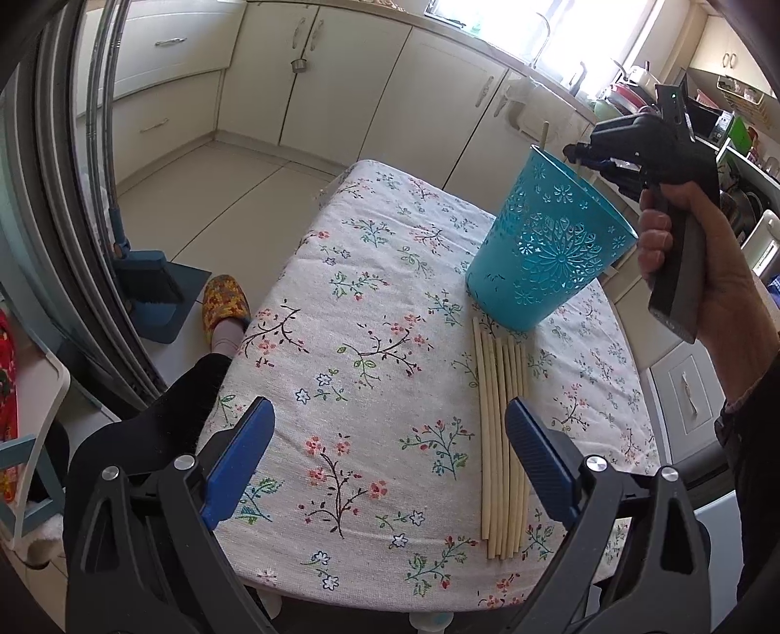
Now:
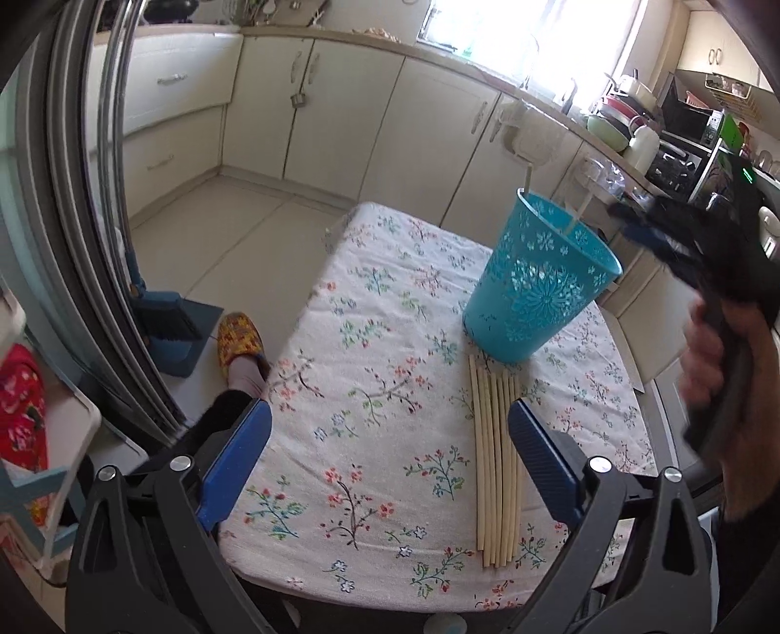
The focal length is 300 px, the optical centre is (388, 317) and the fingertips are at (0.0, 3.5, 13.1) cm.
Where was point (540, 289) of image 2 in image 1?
[555, 247]
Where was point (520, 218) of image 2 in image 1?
[535, 170]
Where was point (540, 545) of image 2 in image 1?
[548, 534]
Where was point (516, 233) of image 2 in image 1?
[530, 185]
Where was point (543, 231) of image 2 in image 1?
[561, 184]
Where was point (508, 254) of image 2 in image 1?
[520, 209]
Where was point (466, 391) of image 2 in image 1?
[470, 355]
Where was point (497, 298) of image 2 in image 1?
[507, 256]
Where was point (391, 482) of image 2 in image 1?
[384, 456]
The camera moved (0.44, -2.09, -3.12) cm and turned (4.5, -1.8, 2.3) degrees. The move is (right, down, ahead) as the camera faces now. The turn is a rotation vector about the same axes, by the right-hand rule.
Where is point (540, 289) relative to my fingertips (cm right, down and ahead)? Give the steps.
Same point in image 1: (555, 247)
Lens distortion: too large to triangulate
Depth by eye ~ 24.2 cm
Right of the camera ~ 13.5 cm
Down from the camera ~ -2.5 cm
From the fingertips = (right, down, depth) - fingertips = (13.5, -2.5, 24.2) - (0.0, 3.5, 13.1) = (13.5, -6.0, 11.1) cm
Would closing now pinch that exact spot? no
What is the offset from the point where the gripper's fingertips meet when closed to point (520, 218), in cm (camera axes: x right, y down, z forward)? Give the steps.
Same point in image 1: (535, 170)
Lens distortion: too large to triangulate
Depth by eye ~ 24.1 cm
Right of the camera ~ 11.8 cm
Down from the camera ~ -8.9 cm
From the fingertips = (right, down, depth) - fingertips = (11.8, -8.9, 24.1) - (0.0, 3.5, 13.1) = (11.8, -12.4, 11.0) cm
Would closing now pinch that exact spot? no
